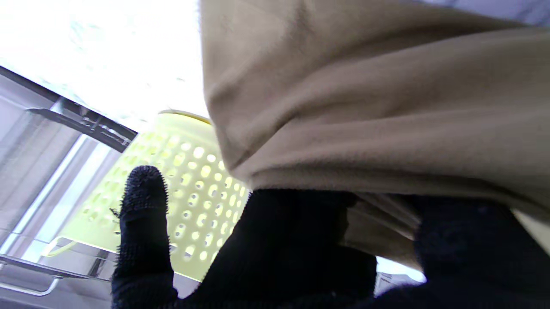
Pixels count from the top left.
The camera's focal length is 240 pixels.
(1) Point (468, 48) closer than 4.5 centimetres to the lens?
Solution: no
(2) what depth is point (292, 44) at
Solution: 10.7 centimetres
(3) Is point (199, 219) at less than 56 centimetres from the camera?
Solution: yes
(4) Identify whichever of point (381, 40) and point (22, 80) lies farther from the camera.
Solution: point (22, 80)
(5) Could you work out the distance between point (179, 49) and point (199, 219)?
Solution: 17.3 centimetres
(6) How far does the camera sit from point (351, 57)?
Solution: 9.9 centimetres
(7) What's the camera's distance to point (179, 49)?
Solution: 19.0 centimetres
